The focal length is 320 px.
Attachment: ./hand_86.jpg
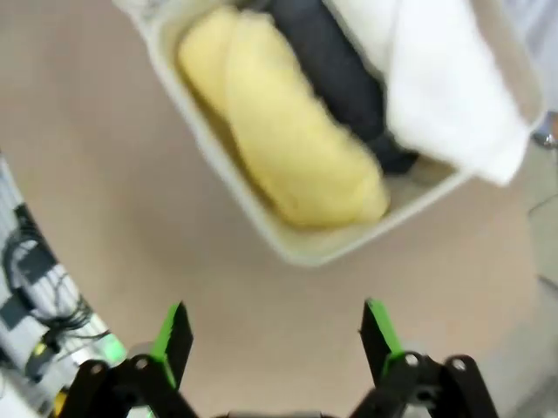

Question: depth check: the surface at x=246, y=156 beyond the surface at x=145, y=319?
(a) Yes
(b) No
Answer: b

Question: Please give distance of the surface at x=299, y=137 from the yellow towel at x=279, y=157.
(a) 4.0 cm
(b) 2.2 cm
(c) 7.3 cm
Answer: b

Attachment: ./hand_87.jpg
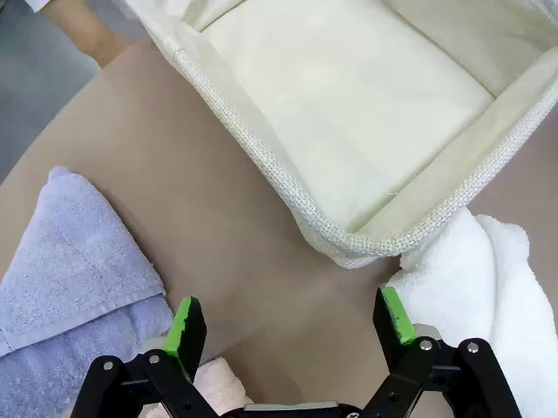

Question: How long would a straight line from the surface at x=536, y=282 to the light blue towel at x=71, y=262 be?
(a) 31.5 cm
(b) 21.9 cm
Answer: a

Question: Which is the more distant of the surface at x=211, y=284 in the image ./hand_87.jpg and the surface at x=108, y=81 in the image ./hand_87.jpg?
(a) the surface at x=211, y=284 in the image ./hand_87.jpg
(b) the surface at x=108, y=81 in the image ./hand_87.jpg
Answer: b

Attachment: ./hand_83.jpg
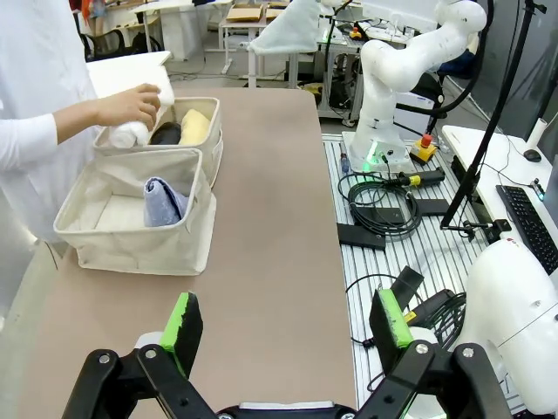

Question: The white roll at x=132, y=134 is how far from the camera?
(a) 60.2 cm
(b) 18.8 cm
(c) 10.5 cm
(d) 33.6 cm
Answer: a

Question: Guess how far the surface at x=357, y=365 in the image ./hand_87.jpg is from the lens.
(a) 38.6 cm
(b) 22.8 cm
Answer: b

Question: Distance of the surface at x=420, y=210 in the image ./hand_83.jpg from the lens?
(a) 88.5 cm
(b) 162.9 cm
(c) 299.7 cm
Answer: a

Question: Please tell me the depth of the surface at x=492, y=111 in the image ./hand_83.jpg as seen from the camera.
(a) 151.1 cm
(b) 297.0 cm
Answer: b

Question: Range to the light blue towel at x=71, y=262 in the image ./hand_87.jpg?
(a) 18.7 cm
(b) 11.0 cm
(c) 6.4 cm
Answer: a

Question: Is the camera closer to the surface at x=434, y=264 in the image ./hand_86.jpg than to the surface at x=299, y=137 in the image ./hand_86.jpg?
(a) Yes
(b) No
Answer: b

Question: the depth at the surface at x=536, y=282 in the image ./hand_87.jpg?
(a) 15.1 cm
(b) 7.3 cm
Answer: a

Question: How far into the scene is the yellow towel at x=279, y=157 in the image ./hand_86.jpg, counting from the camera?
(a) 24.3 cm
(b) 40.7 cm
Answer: a

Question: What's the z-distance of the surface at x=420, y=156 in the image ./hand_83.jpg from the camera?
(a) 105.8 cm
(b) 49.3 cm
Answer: a

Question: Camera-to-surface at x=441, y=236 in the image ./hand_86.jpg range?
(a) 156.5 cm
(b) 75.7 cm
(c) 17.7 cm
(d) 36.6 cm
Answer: d

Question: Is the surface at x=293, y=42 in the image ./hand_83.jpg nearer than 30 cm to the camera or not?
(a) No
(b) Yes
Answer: a

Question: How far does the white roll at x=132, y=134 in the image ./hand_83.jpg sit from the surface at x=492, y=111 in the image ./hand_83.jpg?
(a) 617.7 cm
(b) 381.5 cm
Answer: b

